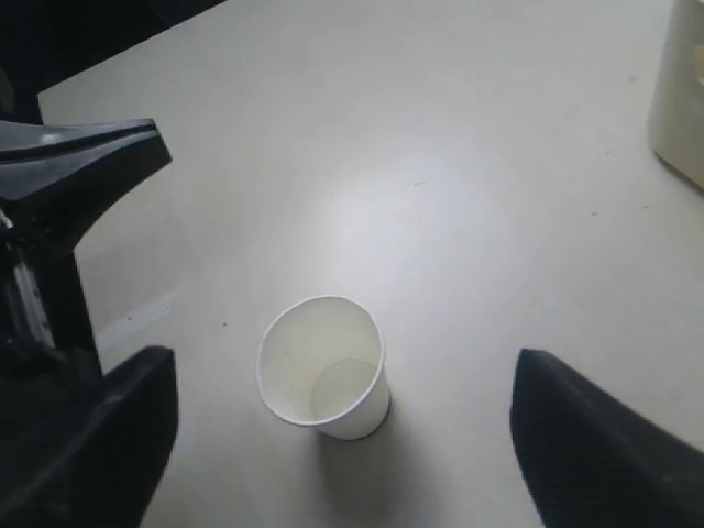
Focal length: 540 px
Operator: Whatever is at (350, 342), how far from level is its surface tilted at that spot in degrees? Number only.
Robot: 88
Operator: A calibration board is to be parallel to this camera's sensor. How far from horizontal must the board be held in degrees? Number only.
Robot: 33
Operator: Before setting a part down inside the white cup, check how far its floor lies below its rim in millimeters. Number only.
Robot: 80
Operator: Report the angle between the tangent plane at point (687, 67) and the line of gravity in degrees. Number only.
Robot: 4
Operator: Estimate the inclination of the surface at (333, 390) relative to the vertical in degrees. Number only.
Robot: 88
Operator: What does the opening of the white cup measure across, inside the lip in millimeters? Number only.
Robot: 68
